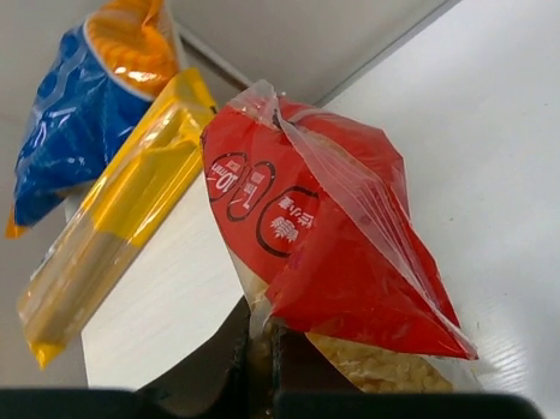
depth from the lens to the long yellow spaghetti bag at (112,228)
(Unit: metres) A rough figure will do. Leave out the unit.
0.40
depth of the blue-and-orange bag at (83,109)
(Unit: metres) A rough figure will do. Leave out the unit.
0.45
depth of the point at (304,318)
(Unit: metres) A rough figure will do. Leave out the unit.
0.12
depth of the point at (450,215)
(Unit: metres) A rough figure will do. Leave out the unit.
0.63
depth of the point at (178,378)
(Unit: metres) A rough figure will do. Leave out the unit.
0.08
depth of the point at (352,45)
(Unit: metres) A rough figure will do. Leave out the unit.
0.75
